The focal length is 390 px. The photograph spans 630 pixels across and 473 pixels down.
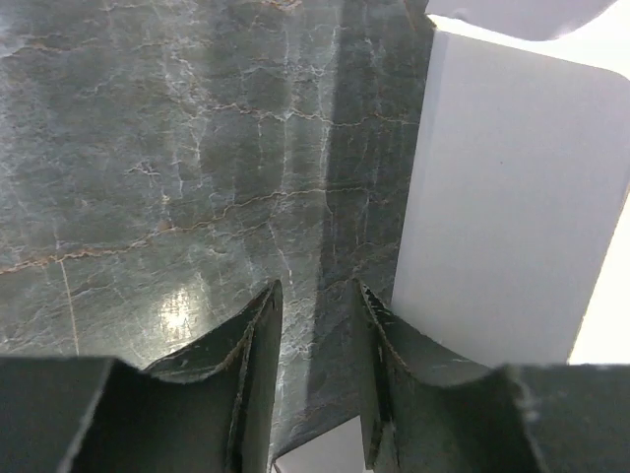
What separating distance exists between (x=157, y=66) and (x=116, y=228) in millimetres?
53

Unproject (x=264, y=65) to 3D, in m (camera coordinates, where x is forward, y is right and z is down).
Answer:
(0.139, -0.020, -0.062)

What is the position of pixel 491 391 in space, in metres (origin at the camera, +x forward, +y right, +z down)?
(0.036, 0.016, 0.014)

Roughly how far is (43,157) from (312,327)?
135mm

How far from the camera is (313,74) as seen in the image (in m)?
0.152

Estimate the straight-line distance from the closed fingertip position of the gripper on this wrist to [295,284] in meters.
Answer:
0.034

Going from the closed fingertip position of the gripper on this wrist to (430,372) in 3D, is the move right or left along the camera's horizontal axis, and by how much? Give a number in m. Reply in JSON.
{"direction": "right", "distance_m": 0.020}

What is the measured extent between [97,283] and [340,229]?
104 mm

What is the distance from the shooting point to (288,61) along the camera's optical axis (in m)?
0.144

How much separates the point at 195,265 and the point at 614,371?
0.136m

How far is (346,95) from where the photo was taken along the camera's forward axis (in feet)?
0.541

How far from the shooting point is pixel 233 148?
14.2 cm

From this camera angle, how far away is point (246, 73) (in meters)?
0.136

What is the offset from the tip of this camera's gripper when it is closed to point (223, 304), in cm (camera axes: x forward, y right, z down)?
(1.2, -3.9, 0.9)

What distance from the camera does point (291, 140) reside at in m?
0.156

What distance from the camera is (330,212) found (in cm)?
18.0

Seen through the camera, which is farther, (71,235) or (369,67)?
(369,67)

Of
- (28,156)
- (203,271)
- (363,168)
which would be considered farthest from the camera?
(363,168)

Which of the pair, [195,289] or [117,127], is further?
[195,289]

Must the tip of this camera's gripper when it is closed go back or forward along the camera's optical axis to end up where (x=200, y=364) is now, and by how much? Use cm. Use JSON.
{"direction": "back", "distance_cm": 7.8}

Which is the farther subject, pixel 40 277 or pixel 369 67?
pixel 369 67

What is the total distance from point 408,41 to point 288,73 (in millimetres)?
66

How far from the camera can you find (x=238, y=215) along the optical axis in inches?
5.99

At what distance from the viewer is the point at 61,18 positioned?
10.2cm

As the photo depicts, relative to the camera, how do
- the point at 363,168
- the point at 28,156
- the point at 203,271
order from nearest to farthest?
the point at 28,156 < the point at 203,271 < the point at 363,168

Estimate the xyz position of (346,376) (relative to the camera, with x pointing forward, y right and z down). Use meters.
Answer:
(0.228, 0.016, 0.082)

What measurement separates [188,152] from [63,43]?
0.146 feet
